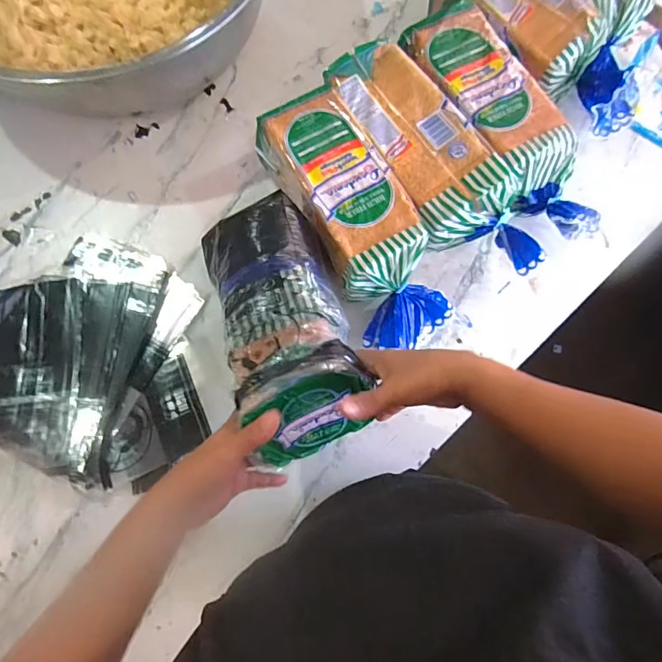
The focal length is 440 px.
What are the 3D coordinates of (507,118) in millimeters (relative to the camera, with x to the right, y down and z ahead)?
(228, -276, 575)

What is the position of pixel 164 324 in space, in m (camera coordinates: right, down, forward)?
(-0.224, -0.009, 0.600)

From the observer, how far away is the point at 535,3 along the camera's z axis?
619 millimetres

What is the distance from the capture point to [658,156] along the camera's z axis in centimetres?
67.4

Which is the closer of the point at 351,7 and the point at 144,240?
the point at 144,240

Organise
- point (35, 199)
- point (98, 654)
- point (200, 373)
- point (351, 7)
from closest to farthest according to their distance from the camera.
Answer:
point (98, 654)
point (200, 373)
point (35, 199)
point (351, 7)

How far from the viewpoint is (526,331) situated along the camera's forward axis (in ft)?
1.99

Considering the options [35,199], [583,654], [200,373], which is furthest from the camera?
[35,199]

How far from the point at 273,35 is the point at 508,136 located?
0.44 m

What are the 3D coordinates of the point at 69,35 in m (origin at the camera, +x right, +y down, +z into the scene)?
(-0.363, -0.409, 0.616)

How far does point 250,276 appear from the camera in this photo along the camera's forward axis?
0.51 m

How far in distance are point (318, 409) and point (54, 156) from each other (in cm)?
57.8

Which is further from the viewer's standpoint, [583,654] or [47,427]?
[47,427]

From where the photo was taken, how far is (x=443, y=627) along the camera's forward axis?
18.8 cm

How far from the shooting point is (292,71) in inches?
28.33

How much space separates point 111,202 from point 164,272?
143 mm

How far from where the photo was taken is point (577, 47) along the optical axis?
609mm

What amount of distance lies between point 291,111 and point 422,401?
42.1 cm

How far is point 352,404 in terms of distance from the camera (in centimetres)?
36.3

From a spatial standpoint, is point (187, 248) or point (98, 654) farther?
point (187, 248)

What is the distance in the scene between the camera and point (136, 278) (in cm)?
61.4

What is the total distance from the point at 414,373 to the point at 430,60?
0.46 metres

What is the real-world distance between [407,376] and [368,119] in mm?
375
